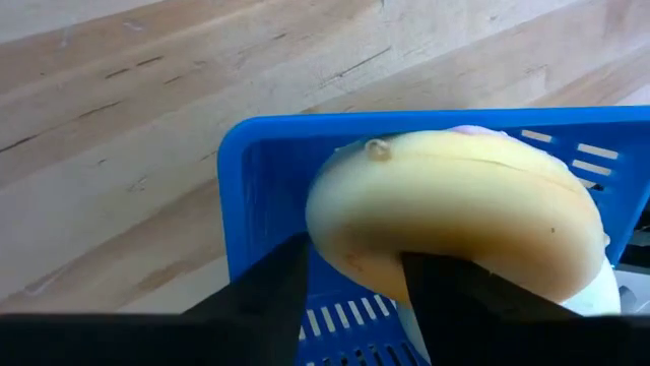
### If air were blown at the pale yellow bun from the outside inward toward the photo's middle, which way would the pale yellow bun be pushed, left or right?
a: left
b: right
a

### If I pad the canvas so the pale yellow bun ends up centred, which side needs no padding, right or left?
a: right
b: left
b

